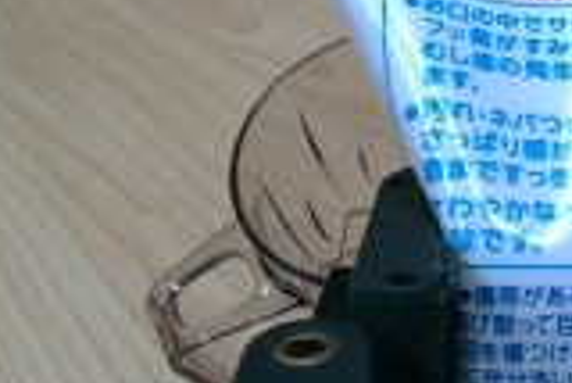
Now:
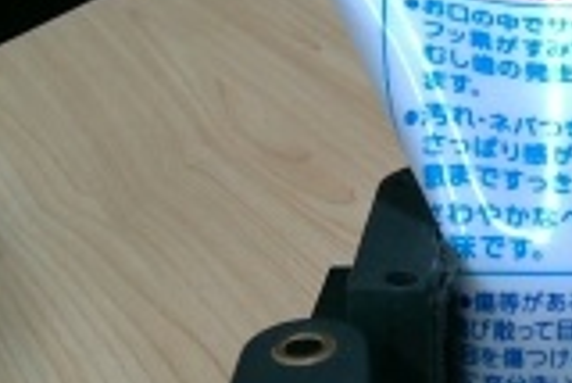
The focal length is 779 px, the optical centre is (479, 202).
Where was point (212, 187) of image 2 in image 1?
[113, 27]
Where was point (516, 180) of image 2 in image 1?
moved
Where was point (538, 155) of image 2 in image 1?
moved
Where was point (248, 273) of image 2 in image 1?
[153, 105]
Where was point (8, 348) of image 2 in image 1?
out of view
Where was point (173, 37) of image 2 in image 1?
out of view
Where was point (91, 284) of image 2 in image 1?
out of view
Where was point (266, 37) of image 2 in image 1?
out of view
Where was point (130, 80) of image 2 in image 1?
out of view
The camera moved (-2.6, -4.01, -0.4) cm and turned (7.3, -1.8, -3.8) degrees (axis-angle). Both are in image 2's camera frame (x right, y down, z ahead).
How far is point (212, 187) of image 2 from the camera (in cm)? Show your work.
In image 1: (113, 27)
Lens distortion: small
With the camera's turn undone = (113, 27) rotated by (-7.3, 1.8, 3.8) degrees = (159, 108)
Parallax in y = 108 - 187 = -79 px
Pixels from centre = 108 - 202 = -94 px
Depth = (focal length * move down - pixels from centre * move ahead) / parallax = (779 * (-4.01) - (-94) * (-0.4)) / (-79) = (-3123.79 - 37.6) / (-79) = -3161.39 / (-79) = 40.0 cm
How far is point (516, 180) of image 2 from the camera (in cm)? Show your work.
In image 1: it moved, so can't triangulate
Depth by eye: about 8.4 cm
